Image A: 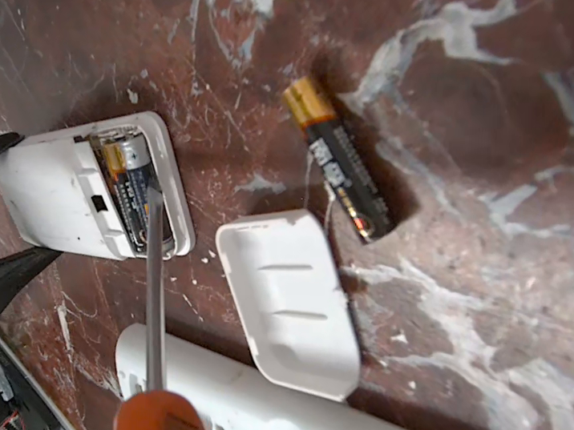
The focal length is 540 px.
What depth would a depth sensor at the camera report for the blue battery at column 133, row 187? about 7.9 inches
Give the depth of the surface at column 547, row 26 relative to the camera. about 4.6 inches
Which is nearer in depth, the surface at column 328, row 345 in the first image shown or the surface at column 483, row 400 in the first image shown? the surface at column 483, row 400 in the first image shown
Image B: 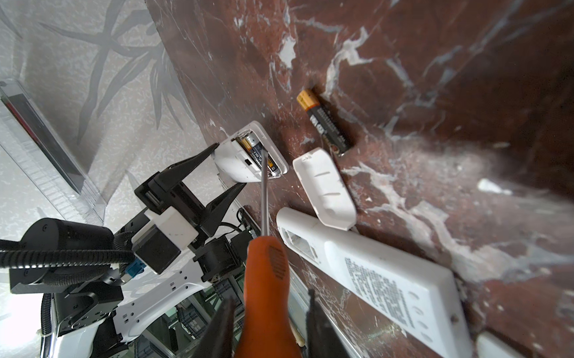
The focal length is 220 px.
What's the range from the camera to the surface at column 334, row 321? about 13.1 inches
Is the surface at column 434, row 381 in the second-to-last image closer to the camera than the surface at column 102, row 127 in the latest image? yes
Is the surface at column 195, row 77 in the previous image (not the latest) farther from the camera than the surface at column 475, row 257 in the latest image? yes
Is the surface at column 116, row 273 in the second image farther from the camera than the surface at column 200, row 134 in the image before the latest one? yes
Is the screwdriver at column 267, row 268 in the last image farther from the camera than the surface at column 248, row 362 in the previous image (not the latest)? no
